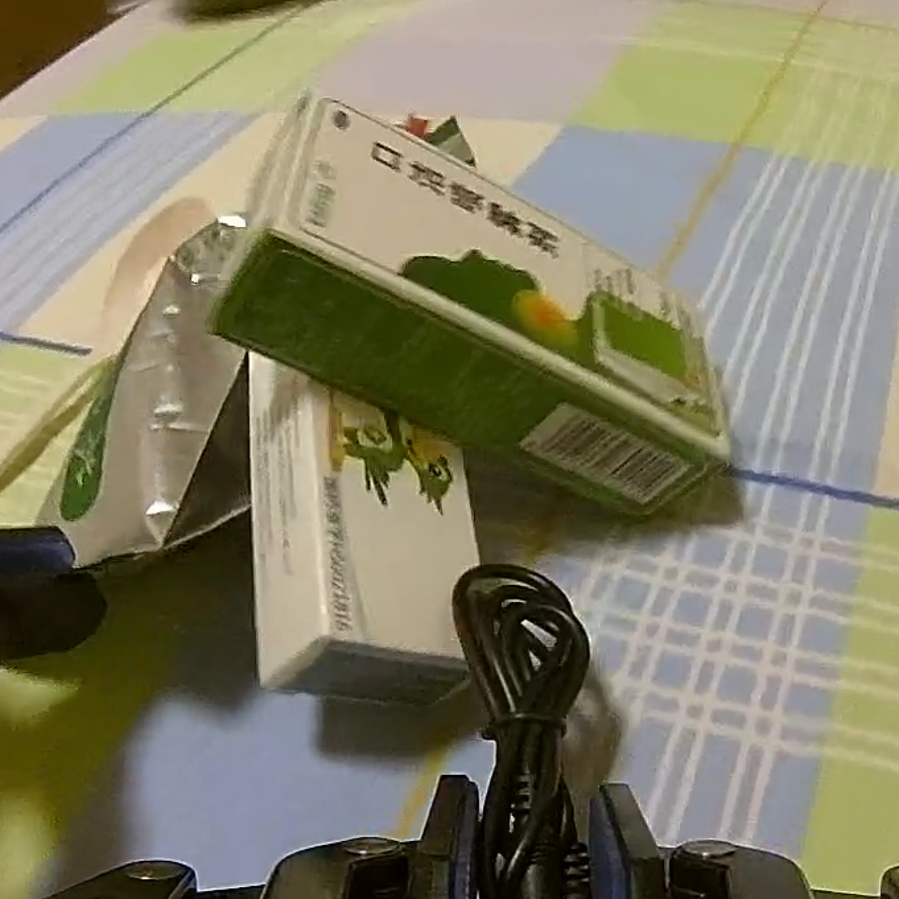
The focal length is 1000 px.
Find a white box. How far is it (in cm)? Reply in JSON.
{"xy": [362, 522], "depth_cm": 18.6}
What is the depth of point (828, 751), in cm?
19.1
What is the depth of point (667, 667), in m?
0.208
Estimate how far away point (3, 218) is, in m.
0.378
